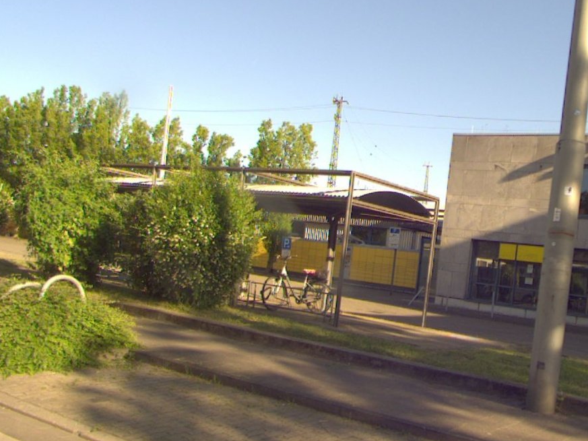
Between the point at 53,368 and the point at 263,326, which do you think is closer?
the point at 53,368

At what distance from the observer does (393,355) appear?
8954 millimetres

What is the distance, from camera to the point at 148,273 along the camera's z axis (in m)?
13.1

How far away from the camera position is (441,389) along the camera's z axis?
305 inches

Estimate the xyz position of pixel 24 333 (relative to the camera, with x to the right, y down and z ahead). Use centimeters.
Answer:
(-297, 125, 810)

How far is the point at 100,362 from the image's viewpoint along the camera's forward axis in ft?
27.6

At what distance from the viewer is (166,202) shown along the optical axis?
12.0 m

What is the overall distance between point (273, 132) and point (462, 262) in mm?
13645

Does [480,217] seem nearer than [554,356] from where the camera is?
No

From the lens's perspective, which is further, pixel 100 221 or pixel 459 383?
pixel 100 221

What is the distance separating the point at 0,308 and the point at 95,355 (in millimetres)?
1215

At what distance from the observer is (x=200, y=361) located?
8513mm

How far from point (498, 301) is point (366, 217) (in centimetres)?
1163

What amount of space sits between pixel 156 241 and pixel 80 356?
4044 millimetres

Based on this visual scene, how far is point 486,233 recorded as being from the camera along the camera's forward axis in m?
24.9

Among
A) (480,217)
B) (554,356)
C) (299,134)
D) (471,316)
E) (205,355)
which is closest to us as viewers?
(554,356)

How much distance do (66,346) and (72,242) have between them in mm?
6219

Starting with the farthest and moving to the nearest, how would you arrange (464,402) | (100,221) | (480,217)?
(480,217), (100,221), (464,402)

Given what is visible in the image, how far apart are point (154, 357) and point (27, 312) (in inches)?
58.3

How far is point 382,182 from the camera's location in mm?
12985

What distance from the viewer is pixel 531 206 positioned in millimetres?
23714

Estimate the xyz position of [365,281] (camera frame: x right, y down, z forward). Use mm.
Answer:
(3728, 3011, 34346)

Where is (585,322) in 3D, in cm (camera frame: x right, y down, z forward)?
(1021, 337, 2186)
